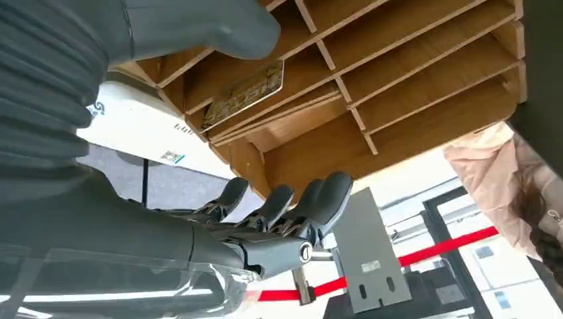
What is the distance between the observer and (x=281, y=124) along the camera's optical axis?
25.0 cm

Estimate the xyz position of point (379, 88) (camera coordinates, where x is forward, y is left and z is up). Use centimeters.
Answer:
(18.2, -6.2, 4.6)

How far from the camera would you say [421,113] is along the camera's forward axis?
8.50 inches

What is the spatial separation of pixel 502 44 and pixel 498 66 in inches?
0.62

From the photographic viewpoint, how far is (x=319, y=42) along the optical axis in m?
0.165

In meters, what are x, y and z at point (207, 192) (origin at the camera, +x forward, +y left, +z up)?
(2.046, 0.533, -0.217)

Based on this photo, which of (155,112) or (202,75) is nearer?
(202,75)

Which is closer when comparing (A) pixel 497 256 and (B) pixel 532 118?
(B) pixel 532 118

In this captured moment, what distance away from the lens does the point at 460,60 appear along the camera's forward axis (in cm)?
18.9

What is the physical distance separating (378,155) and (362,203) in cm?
98.1

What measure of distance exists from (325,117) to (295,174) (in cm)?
5.6

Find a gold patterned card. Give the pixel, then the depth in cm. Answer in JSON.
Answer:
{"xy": [243, 97], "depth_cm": 16.0}

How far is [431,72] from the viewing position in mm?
196

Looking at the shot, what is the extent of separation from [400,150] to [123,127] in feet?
0.817

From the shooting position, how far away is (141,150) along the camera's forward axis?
1.017 feet

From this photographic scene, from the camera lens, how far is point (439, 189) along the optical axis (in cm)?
310.9

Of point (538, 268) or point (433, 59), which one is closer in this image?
point (433, 59)

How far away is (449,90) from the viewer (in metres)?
0.186
